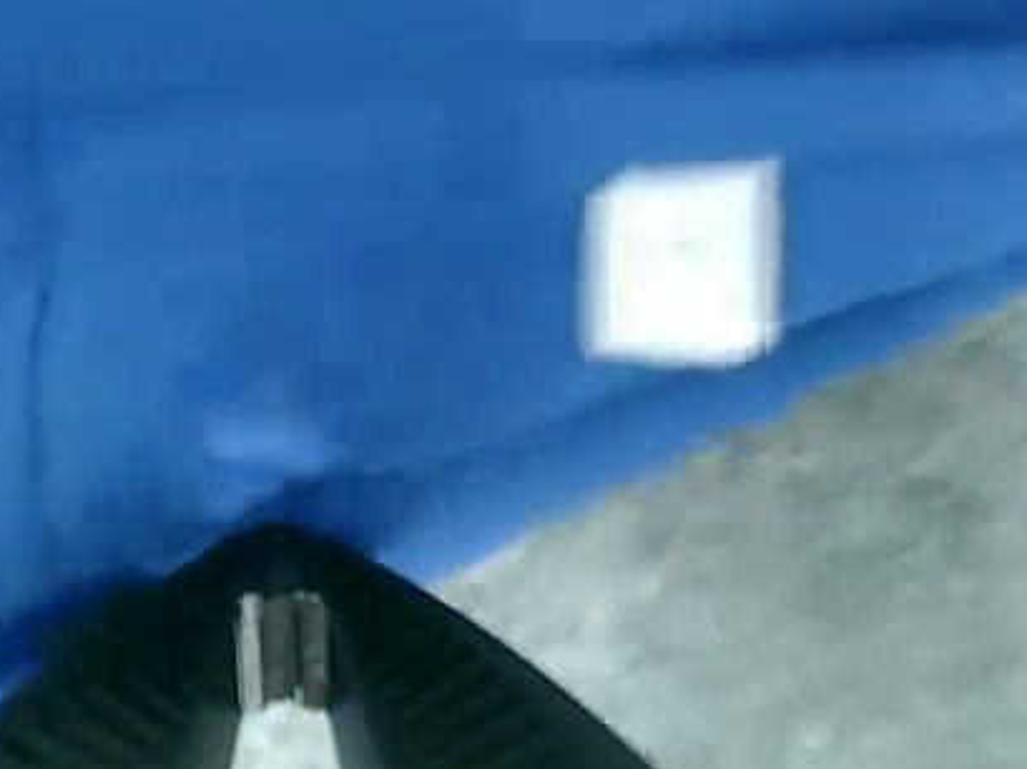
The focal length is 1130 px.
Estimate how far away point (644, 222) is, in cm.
11.8
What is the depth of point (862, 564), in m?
0.159
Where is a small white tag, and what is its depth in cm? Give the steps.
Location: (686, 262)
Opposite edges: (578, 262), (782, 262)
Size in the image = 782 - 578 = 204 px
True size ≈ 2.2 cm
Distance = focal length × true size / size in the image = 1130 × 2.2 / 204 = 12.2 cm
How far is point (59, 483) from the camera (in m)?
0.126
